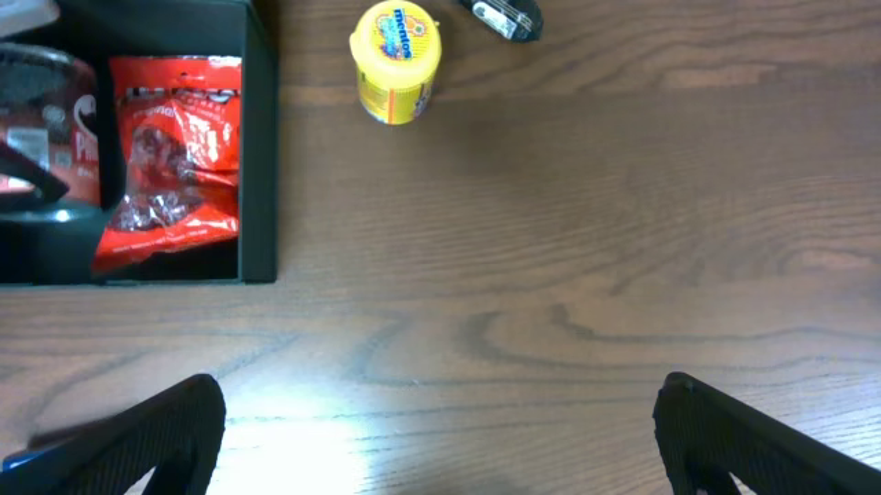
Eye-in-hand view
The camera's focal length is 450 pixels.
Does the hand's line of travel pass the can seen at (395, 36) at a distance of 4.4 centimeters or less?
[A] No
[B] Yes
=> A
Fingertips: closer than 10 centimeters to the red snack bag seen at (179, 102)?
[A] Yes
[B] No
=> B
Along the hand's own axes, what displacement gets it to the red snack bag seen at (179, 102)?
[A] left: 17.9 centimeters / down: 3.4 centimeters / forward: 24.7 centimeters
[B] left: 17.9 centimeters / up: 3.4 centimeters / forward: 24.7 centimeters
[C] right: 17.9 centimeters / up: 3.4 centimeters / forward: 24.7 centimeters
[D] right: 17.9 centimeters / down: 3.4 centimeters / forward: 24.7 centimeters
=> B
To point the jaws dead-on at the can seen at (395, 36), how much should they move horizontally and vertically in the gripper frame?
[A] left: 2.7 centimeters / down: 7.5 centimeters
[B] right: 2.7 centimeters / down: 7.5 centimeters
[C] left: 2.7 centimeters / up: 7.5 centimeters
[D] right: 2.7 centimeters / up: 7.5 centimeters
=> C
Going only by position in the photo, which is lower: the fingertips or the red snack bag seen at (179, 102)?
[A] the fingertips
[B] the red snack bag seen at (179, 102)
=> A
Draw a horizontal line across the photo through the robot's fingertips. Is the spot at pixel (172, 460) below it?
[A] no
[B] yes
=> B
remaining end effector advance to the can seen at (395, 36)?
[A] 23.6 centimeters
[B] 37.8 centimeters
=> A
